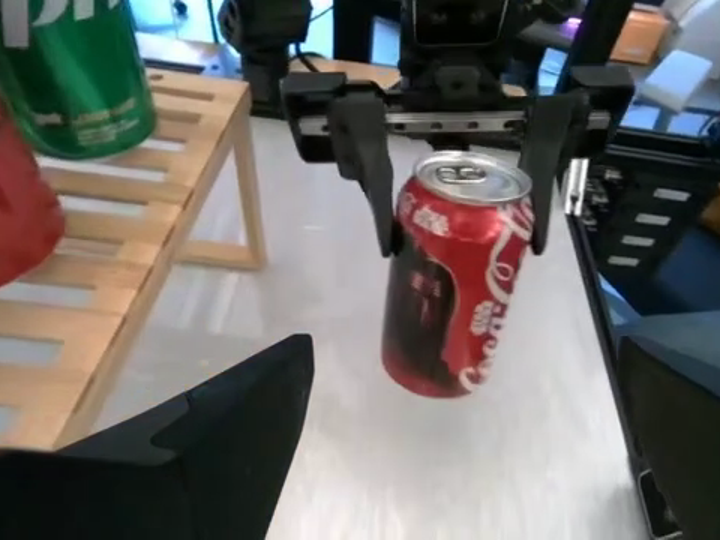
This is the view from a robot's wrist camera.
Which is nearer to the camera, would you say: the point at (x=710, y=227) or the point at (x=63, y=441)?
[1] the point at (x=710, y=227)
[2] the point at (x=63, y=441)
2
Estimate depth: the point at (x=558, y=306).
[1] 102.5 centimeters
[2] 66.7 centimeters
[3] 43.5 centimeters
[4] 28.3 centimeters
3
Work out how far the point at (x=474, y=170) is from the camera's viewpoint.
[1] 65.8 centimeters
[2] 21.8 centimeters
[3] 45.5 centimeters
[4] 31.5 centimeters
2
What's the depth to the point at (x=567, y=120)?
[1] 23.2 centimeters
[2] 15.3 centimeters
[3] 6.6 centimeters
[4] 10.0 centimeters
1
